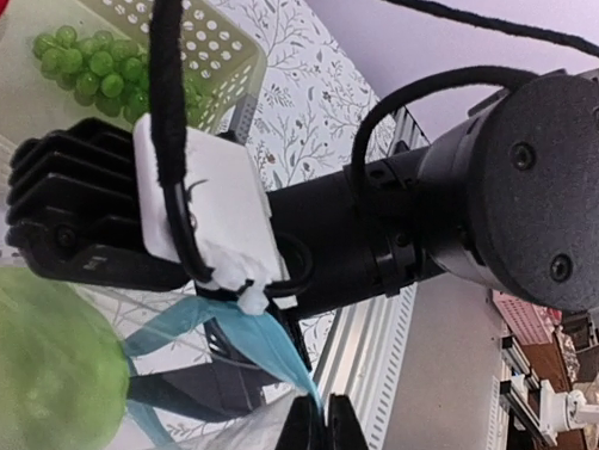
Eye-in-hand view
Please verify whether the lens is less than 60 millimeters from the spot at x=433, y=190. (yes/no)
No
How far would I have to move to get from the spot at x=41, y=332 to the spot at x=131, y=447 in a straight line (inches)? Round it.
About 6 inches
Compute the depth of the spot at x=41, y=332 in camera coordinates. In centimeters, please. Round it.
About 13 centimeters
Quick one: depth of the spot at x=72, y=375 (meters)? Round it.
About 0.14 meters
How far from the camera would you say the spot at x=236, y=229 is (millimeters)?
About 96 millimeters
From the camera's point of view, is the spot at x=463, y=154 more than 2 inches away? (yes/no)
Yes
